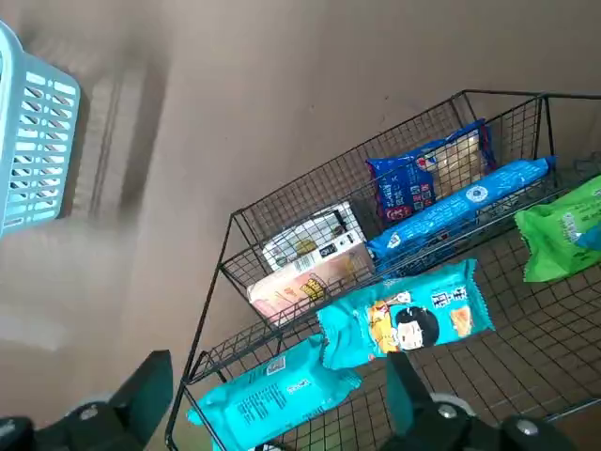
Suppose I mirror this picture across its horizontal axis. Would the green bag seen at column 551, row 227 then appear on the left or right? right
If a rail moved the gripper sideways until it reached the boxed snack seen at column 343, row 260, would it carry the gripper left or right in the camera image? right
If a tag for the gripper must sit beside it facing away from the boxed snack, should it go on the gripper's left or right side? left
